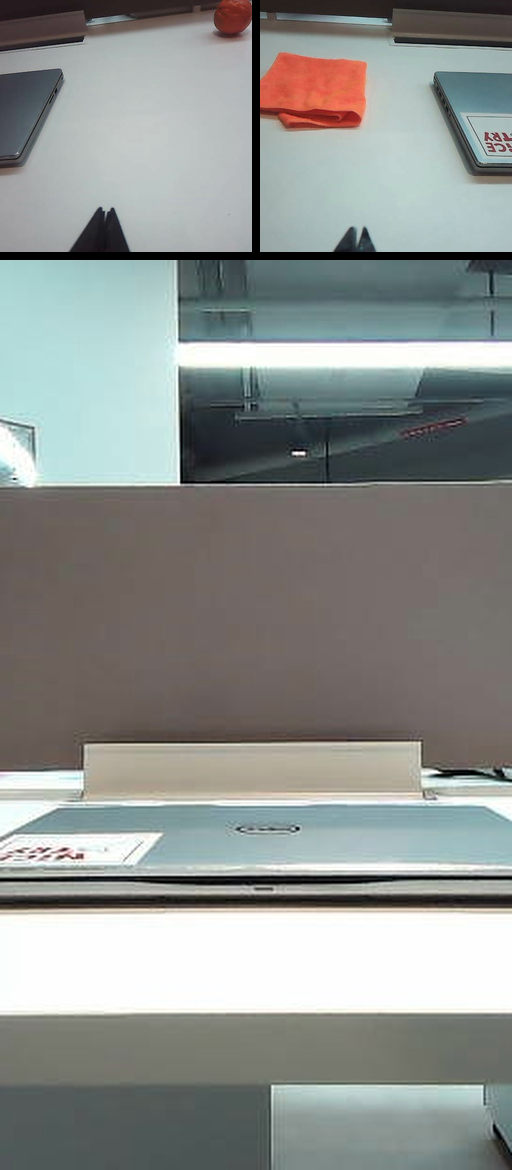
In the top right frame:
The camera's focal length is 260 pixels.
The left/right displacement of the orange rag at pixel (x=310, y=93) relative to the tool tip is 99 mm to the left.
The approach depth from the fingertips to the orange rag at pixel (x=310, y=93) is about 292 mm.
